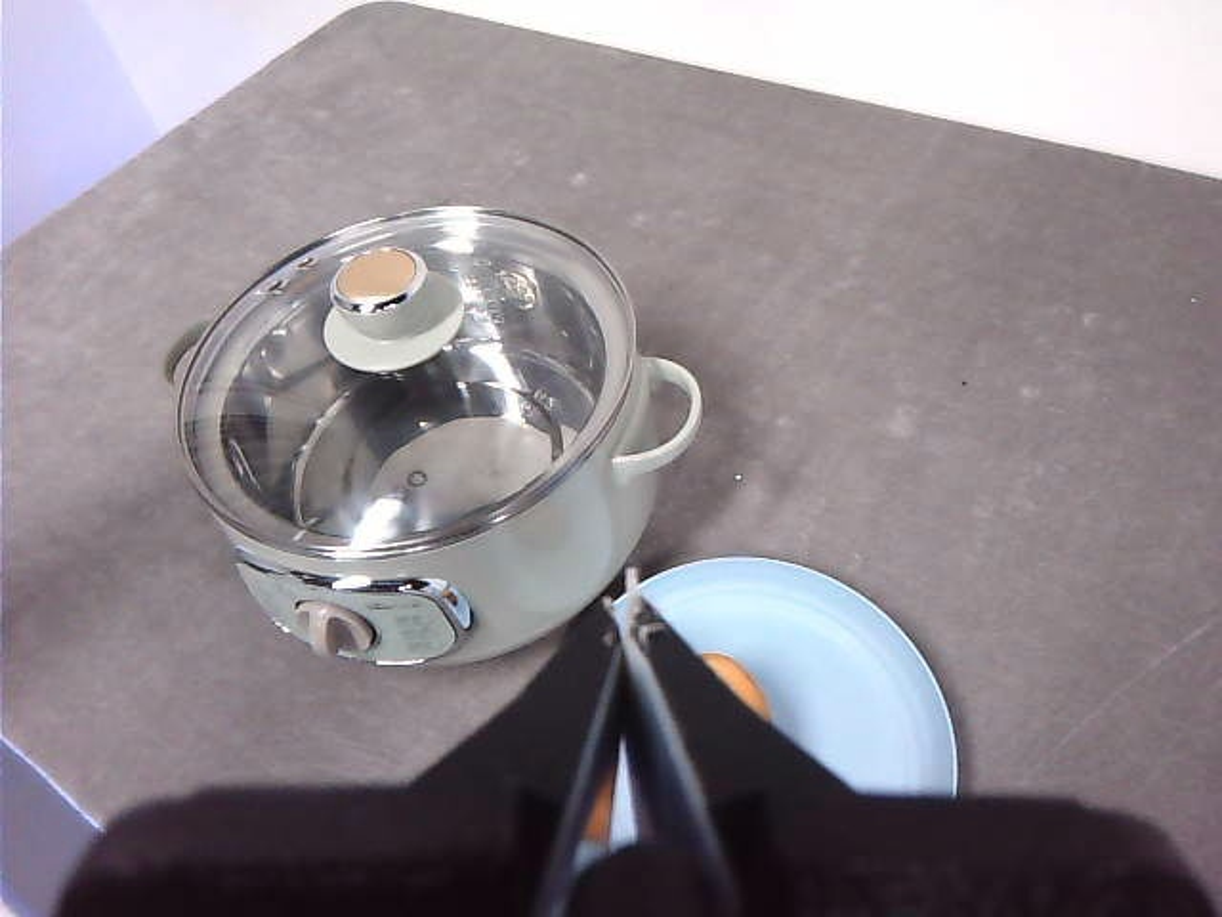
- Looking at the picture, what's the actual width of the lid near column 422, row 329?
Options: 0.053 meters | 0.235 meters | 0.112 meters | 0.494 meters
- 0.235 meters
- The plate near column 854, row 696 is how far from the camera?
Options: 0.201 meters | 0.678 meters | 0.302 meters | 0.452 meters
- 0.452 meters
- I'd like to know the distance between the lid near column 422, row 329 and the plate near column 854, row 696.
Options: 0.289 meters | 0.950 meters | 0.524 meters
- 0.289 meters
